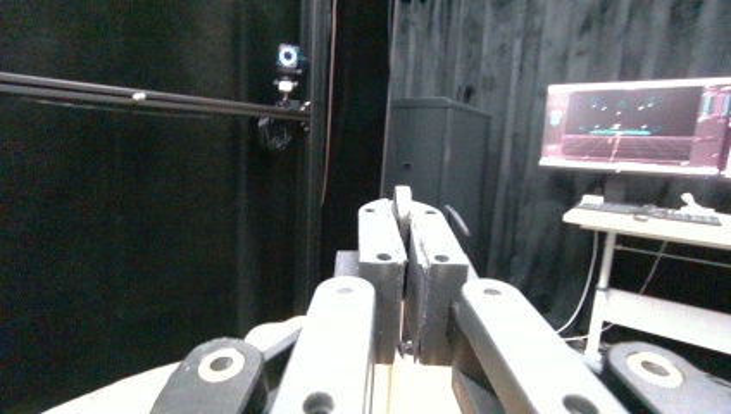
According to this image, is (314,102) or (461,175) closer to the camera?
(314,102)

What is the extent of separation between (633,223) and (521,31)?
117.1 cm

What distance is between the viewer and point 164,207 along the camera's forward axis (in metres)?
1.217

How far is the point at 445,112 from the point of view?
1538mm

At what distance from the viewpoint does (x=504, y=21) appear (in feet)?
6.404

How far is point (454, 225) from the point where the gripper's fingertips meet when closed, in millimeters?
1586

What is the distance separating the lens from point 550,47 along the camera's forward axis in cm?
183.8

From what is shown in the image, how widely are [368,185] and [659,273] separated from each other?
133.9cm

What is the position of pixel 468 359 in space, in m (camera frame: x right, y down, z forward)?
(0.020, 0.029, 0.071)

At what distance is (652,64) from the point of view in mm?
1607

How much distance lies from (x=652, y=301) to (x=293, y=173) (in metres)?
1.564

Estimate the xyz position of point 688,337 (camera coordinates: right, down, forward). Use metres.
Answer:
(1.251, 0.496, 1.430)

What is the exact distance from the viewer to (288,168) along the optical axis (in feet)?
5.181

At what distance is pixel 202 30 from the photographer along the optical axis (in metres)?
1.226

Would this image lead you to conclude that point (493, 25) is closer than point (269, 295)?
No

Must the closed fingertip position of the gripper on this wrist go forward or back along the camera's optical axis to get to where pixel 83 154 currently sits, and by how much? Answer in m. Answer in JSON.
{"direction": "forward", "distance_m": 0.899}

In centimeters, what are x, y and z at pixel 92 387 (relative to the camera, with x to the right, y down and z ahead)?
(-82.0, 54.0, 112.0)

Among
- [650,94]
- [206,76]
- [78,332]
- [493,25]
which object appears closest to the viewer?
[78,332]

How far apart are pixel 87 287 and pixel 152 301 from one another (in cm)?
20.7

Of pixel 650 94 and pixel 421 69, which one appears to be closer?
pixel 650 94

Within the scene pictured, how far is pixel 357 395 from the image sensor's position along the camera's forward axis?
48 mm

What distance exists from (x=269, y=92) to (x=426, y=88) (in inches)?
43.37

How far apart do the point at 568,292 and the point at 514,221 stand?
43.8 centimetres

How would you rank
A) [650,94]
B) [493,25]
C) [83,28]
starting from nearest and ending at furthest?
[83,28] → [650,94] → [493,25]

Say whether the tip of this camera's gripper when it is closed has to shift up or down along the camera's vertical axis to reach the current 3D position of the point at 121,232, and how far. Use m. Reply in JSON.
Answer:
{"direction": "down", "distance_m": 0.063}

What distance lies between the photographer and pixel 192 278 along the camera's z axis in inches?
52.83

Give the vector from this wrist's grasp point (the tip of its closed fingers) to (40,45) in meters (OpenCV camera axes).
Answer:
(-0.798, -0.405, 0.795)
